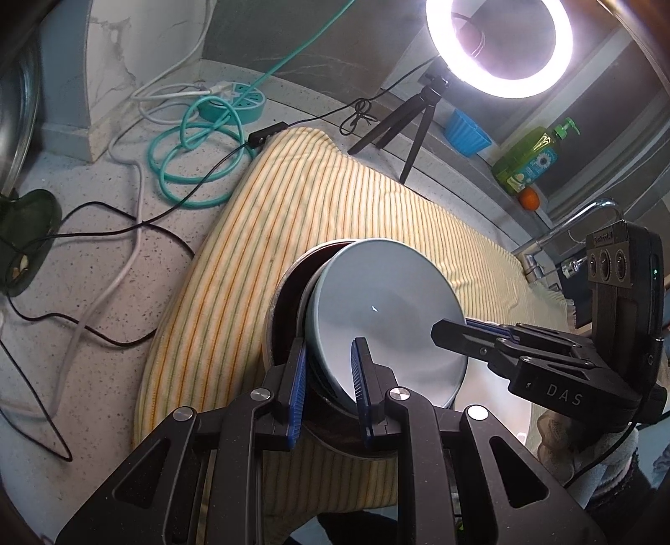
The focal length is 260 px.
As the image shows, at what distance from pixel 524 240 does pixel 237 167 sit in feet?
2.470

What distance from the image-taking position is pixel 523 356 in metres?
0.100

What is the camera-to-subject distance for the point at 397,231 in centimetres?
30.9

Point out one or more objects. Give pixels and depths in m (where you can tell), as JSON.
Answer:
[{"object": "speckled worktop", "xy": [84, 252]}, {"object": "black tripod", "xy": [402, 122]}, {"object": "yellow striped cloth", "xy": [335, 201], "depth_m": 0.285}, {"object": "dark bowl", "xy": [289, 294], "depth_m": 0.139}, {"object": "pale blue bowl", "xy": [385, 310], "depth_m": 0.167}]

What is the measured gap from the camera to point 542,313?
0.443m

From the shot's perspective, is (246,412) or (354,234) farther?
(354,234)

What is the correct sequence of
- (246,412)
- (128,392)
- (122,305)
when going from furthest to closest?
(122,305) → (128,392) → (246,412)

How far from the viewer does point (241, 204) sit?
224 mm

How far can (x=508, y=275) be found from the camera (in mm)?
418

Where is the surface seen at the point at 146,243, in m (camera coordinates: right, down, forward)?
(-0.179, -0.034, 0.202)

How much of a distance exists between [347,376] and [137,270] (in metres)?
0.204

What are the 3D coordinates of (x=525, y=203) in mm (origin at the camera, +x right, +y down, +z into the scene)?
(529, -203, 532)

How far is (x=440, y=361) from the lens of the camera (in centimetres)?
15.4

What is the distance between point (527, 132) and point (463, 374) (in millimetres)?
661

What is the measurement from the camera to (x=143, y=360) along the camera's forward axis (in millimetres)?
161

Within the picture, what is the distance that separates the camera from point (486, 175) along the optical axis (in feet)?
1.611

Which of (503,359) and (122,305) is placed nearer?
(503,359)

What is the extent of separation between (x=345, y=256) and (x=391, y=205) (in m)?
0.218
